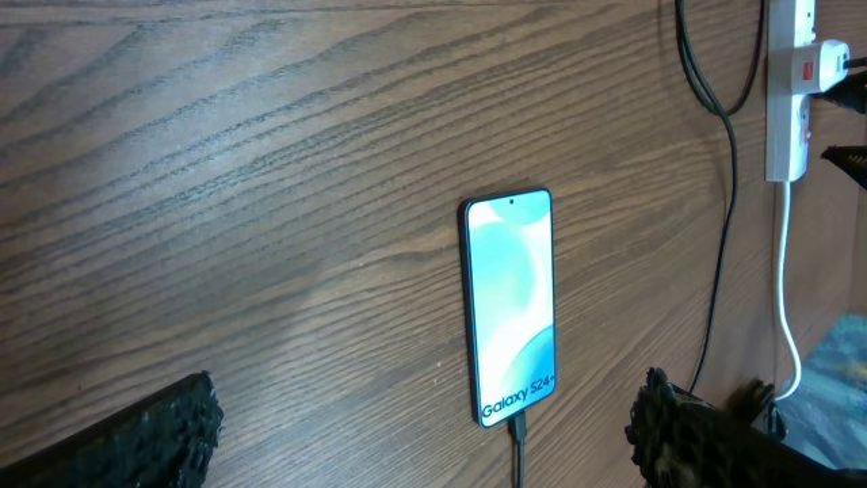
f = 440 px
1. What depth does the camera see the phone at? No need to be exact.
The range from the camera to the phone is 283 millimeters.
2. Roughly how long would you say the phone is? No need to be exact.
Based on the photo, the length of the phone is estimated at 155 millimeters.
